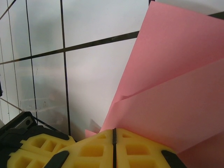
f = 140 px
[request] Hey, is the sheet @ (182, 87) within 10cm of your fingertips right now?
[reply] yes
